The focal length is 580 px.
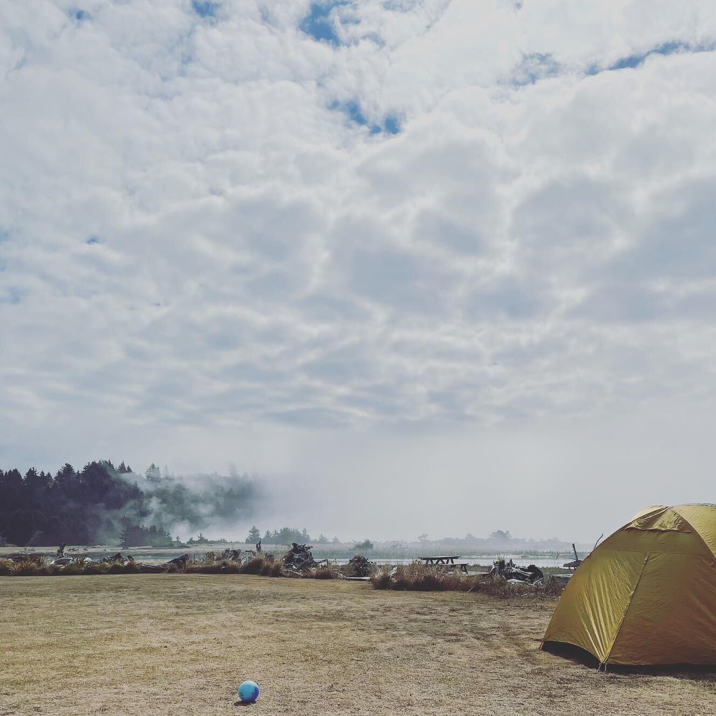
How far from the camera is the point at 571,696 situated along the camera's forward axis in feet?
22.8

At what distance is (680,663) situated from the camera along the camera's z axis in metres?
8.12

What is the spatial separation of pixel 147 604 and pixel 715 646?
42.4 feet

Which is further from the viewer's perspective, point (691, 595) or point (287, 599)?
point (287, 599)

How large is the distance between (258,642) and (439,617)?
505 centimetres

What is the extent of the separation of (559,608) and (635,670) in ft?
6.84

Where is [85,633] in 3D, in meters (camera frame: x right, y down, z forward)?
(-5.15, 5.22, 10.84)

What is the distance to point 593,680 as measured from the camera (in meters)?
7.67

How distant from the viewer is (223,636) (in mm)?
10794

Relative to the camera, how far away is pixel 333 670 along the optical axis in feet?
27.0

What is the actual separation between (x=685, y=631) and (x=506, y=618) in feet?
19.1

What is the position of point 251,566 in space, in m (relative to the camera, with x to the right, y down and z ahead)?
(-5.14, 10.10, 27.66)

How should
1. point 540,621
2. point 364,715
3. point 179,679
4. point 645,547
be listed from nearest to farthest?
point 364,715 < point 179,679 < point 645,547 < point 540,621

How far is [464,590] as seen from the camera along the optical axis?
20.8 meters

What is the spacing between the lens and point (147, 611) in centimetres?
1385

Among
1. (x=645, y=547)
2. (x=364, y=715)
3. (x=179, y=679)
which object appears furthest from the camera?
(x=645, y=547)

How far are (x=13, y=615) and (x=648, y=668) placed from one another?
41.9 feet

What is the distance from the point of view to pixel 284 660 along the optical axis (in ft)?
29.0

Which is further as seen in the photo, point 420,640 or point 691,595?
point 420,640

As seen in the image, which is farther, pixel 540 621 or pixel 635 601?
pixel 540 621

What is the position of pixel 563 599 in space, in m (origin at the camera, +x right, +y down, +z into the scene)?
(3.66, 4.32, 10.24)

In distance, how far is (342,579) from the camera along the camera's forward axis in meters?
25.9

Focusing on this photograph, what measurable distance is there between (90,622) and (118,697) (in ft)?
20.5
